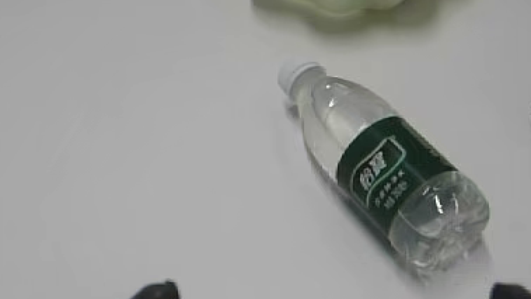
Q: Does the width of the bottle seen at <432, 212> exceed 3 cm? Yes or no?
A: Yes
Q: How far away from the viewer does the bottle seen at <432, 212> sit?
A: 38.1 cm
